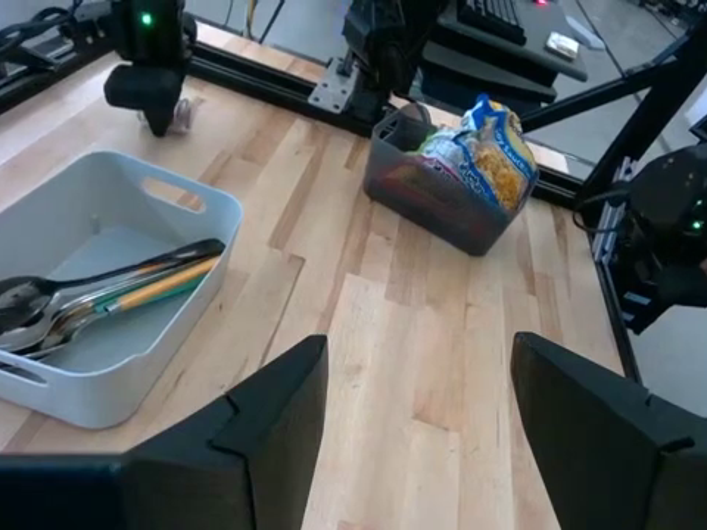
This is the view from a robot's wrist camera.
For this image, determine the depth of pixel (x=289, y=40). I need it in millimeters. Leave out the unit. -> 2691
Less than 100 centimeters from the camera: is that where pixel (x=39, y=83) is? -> Yes.
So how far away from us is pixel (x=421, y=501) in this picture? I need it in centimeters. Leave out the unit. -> 35.1
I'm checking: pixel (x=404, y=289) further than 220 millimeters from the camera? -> Yes.
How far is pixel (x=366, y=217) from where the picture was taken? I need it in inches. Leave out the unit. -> 22.5
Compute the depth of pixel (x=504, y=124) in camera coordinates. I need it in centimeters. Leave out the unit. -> 51.3
